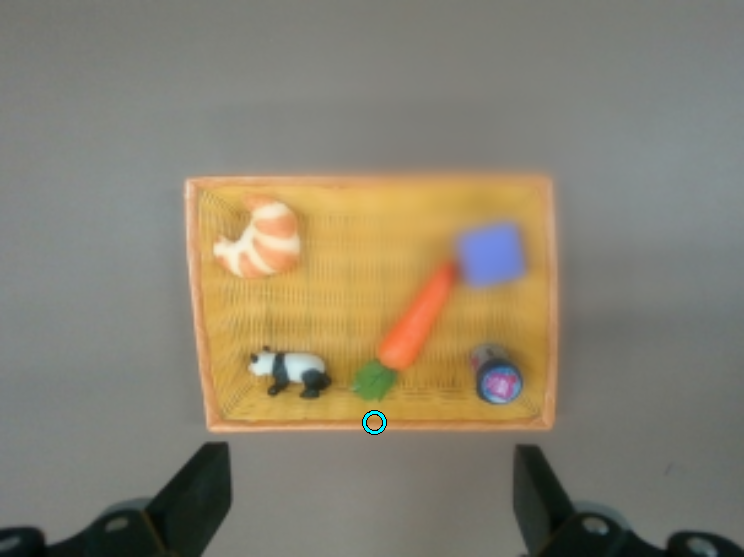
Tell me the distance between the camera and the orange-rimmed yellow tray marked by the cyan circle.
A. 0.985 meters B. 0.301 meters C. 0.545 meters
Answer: C.
